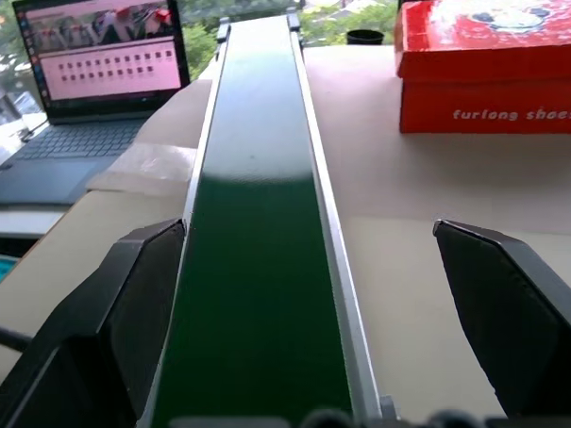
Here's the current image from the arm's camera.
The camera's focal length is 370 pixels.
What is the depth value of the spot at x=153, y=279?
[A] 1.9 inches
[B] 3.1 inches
B
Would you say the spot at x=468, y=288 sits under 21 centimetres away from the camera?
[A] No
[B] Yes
B
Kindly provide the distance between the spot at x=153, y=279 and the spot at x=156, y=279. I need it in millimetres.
2 millimetres
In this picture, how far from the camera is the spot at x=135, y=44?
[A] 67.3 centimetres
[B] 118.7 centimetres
A
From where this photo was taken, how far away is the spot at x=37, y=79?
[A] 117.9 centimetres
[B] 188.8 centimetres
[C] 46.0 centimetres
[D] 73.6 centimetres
D
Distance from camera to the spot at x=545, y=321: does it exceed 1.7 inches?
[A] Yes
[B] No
A
